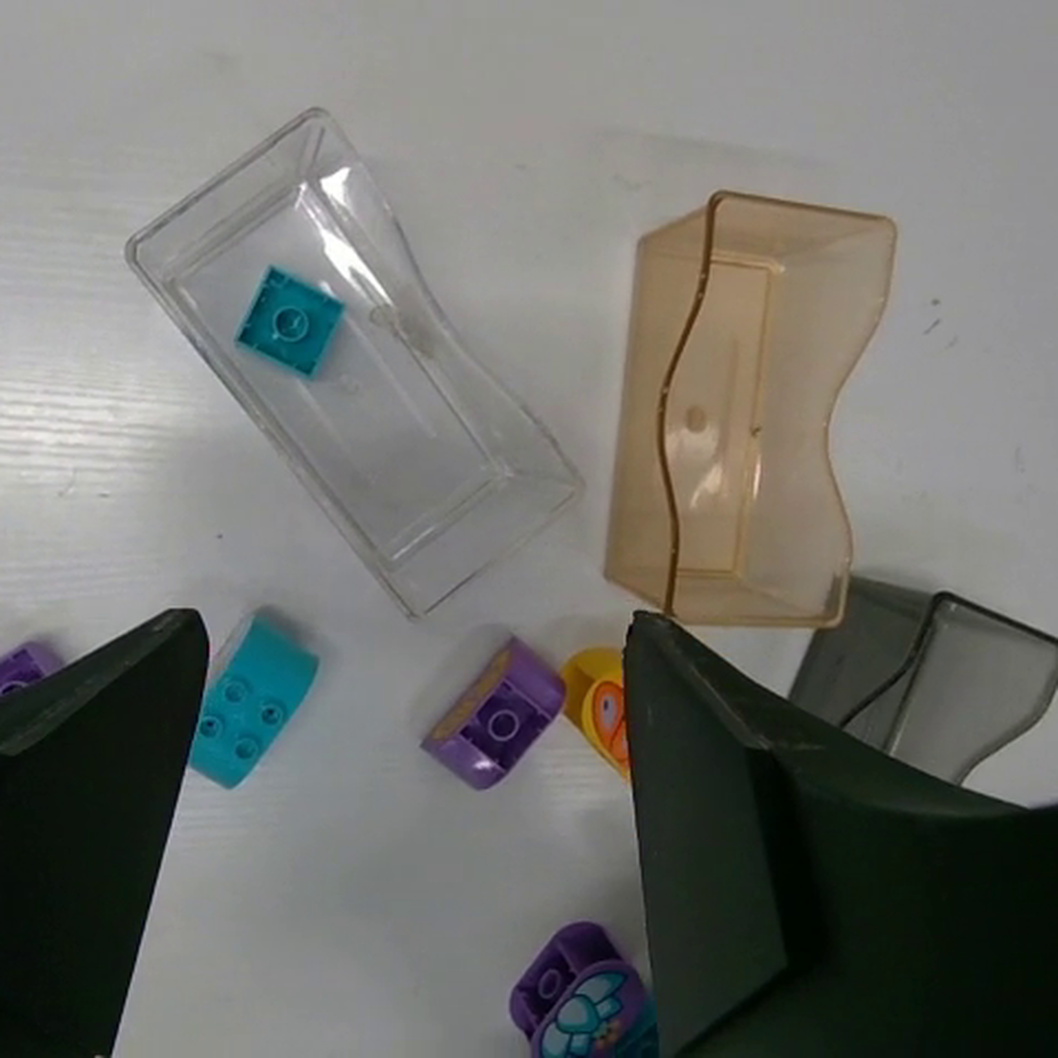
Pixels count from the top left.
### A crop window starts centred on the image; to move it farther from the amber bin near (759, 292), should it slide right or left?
Left.

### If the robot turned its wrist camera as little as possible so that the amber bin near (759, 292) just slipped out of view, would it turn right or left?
Left.

